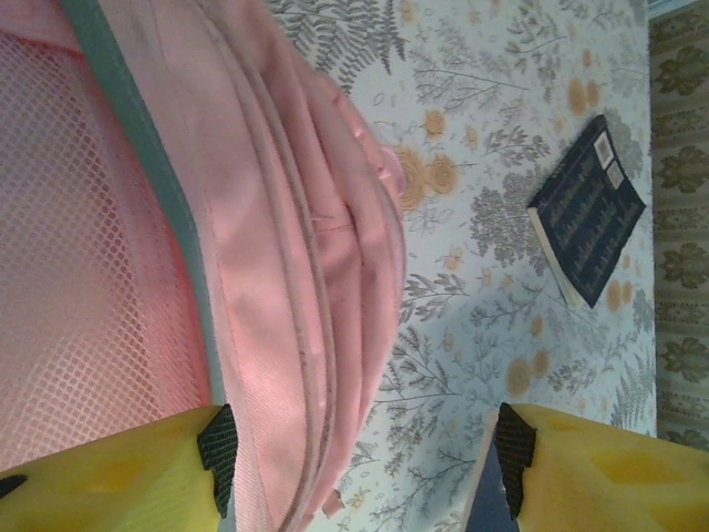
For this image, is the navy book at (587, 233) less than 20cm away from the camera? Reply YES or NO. NO.
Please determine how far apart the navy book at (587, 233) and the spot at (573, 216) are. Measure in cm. 3.0
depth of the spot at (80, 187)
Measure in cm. 10.5
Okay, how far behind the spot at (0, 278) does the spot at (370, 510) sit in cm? 19.5
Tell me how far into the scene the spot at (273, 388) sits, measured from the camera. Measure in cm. 15.7
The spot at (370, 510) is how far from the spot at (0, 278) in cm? 26.9
